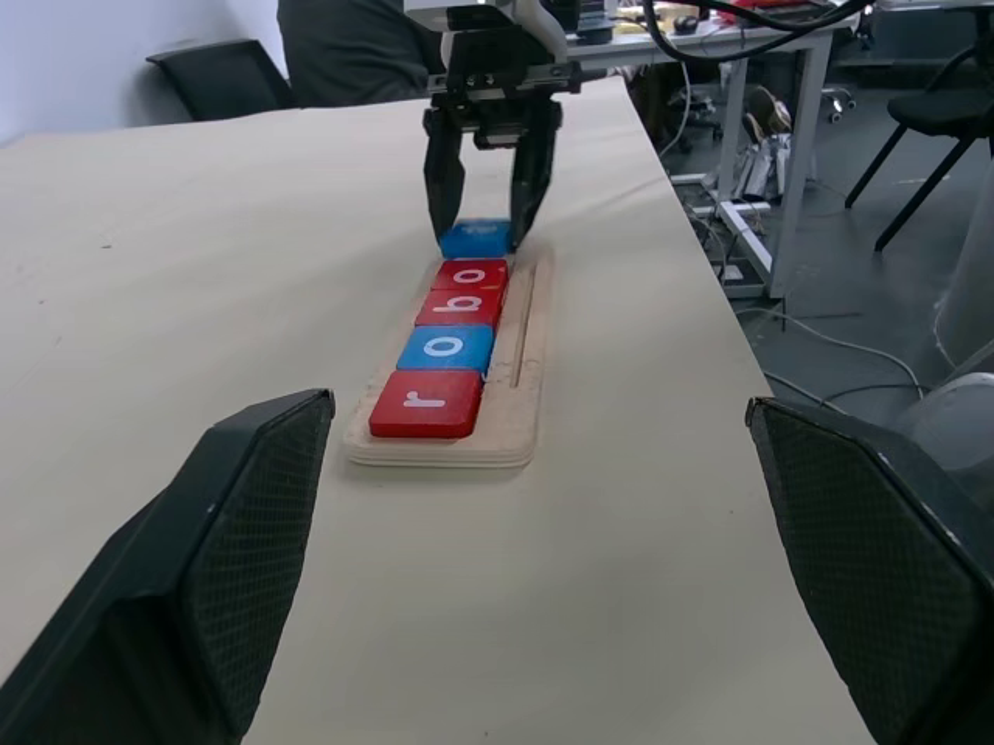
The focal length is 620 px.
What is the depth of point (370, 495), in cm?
19.2
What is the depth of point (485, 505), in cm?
18.3
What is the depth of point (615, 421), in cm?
20.8
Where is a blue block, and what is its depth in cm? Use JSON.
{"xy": [437, 348], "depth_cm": 21.5}
